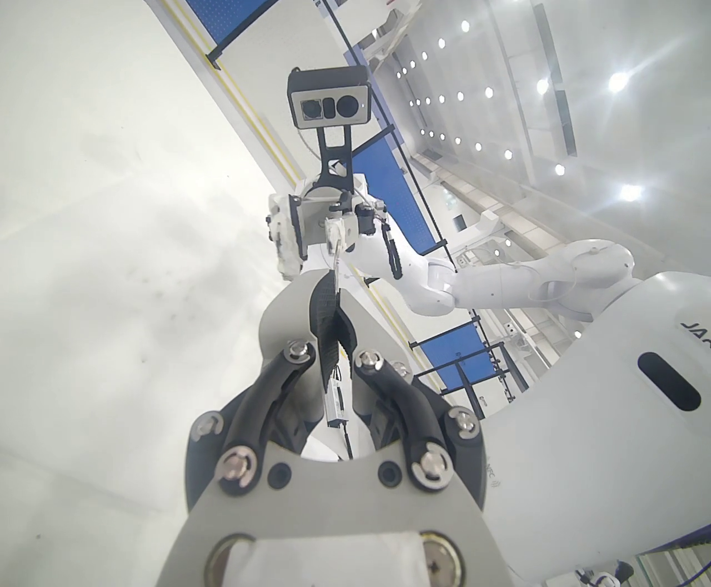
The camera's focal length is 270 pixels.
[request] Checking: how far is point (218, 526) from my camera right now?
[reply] about 5.5 cm
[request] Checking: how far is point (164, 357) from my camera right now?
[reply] about 23.5 cm
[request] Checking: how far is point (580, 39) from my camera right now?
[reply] about 385.1 cm
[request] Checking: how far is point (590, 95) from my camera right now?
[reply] about 409.2 cm
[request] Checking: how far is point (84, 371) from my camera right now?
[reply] about 17.6 cm
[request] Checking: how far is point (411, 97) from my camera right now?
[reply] about 770.9 cm
